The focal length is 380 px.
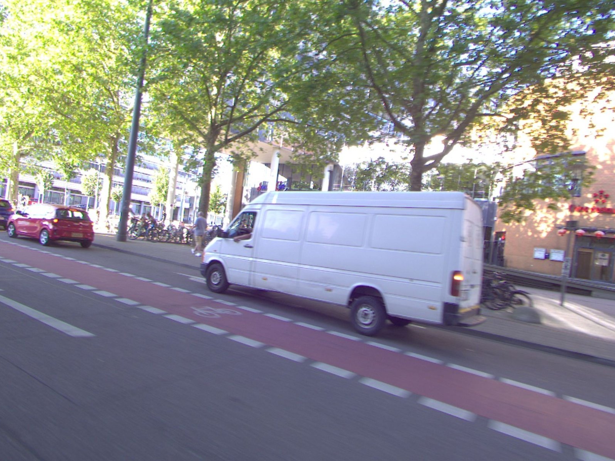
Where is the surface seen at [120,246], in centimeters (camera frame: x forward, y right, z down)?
(1646, -800, 64)

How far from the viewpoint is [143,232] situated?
67.5ft

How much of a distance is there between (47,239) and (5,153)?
1997 cm

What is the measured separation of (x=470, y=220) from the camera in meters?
6.01

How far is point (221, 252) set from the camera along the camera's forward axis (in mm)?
9067

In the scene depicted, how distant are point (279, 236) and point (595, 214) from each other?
29.0 meters

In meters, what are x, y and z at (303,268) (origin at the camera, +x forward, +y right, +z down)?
(7.65, -0.09, 0.74)

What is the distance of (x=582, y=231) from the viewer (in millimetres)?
26467

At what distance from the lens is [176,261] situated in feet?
44.8

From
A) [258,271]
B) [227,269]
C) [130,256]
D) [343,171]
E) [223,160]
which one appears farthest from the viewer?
[343,171]

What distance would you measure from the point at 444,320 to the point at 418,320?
1.39 feet

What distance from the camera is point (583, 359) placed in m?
7.12

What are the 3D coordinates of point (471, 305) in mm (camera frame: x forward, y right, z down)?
(6113, 2676, 1185)

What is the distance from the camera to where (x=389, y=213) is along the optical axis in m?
6.78

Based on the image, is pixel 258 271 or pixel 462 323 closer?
pixel 462 323

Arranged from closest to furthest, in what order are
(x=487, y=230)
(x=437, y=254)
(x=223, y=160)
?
(x=437, y=254) < (x=487, y=230) < (x=223, y=160)

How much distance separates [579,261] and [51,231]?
3733 cm

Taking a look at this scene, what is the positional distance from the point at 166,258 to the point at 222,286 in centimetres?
619

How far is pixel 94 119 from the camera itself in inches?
1233

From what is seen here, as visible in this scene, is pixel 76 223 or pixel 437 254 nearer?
pixel 437 254

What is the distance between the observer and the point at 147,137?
34.8m

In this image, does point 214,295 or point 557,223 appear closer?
point 214,295

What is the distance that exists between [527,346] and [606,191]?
86.7ft
